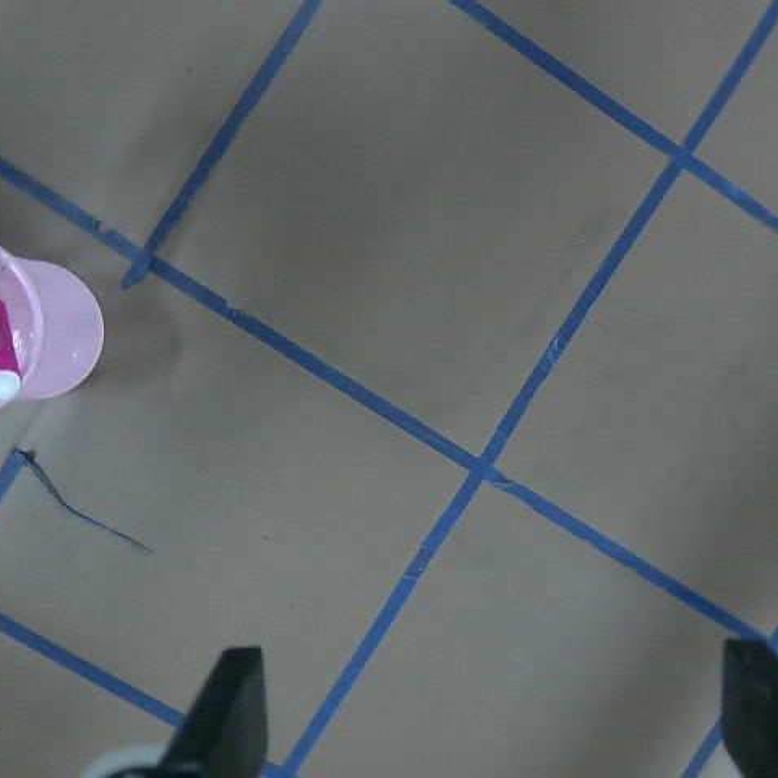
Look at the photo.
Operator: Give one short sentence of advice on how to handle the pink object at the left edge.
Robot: Grip the cup gently and keep it steady so the item inside doesn't fall out.
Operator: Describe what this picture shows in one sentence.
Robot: A gripper's dark fingers hover over a grey-brown surface marked with a grid of blue tape, with a pink cup holding a magenta and white item at the left edge and a pale rounded object partly visible at the bottom.
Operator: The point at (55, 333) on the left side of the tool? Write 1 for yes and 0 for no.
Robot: 1
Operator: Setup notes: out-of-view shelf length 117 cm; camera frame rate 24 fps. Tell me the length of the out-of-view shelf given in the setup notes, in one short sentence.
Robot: The shelf is 117 cm long.
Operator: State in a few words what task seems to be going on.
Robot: Possibly tabletop pick-and-place; not certain.
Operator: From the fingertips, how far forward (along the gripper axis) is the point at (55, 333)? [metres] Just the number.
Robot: 0.235
